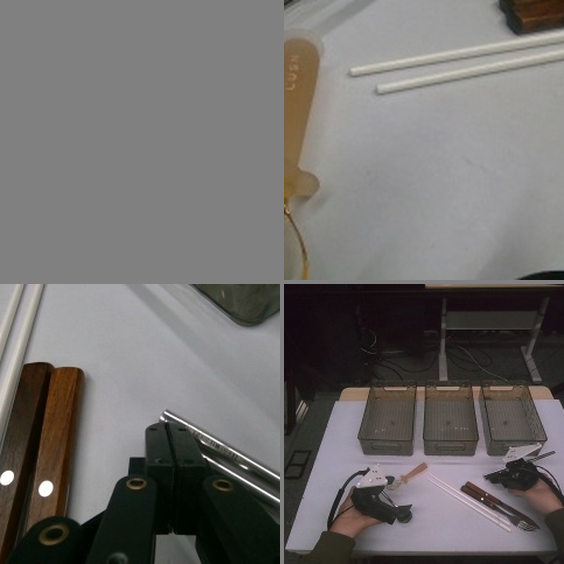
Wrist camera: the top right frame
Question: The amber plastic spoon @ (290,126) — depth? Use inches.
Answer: 6.0 in

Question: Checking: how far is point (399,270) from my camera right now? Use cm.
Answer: 13.3 cm

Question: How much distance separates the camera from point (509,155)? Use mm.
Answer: 172 mm

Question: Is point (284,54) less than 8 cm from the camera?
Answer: no

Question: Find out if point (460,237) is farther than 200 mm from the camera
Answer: no

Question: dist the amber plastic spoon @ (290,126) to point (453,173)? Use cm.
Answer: 6.8 cm

